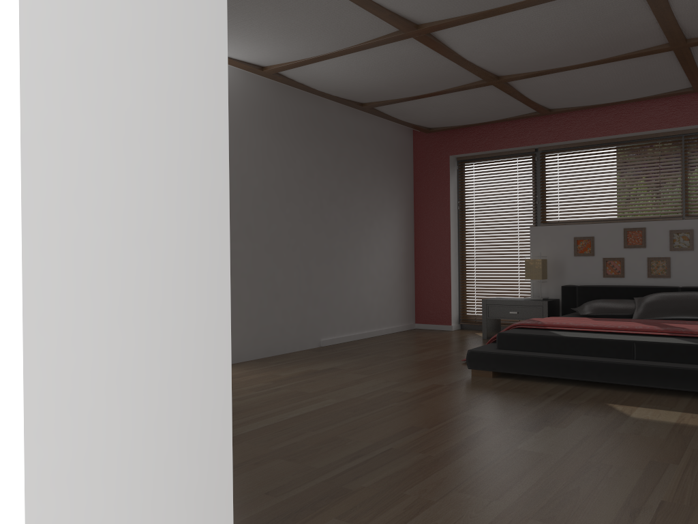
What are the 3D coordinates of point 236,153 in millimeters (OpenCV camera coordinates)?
(-948, -919, 5109)

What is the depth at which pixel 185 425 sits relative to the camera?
55 centimetres

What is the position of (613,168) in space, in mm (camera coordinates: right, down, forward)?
(2783, -978, 6353)

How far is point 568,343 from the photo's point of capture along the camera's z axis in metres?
4.12

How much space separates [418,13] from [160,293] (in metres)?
3.64

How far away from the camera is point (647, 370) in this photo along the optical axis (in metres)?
3.69

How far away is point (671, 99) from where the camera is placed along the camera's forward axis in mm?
5880

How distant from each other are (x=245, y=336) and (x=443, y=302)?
9.74 feet

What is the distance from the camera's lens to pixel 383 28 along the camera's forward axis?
13.1 ft

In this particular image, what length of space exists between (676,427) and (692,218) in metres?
3.64

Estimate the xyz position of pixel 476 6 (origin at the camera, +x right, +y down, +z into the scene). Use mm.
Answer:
(765, -1529, 3621)

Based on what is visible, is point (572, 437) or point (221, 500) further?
point (572, 437)

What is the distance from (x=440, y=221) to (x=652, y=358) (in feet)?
12.4

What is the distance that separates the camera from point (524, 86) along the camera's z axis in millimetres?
5360

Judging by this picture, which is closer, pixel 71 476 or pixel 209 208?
pixel 71 476

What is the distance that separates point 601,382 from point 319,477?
2.53m

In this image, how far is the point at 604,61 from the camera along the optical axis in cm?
466

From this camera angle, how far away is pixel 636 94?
556cm

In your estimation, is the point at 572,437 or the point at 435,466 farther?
the point at 572,437

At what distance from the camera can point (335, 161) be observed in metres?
6.24

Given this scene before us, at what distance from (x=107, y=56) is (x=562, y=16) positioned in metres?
3.86

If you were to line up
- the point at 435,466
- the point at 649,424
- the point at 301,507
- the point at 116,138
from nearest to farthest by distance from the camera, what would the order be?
the point at 116,138, the point at 301,507, the point at 435,466, the point at 649,424

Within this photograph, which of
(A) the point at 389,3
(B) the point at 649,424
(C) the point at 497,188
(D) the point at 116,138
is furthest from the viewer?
(C) the point at 497,188
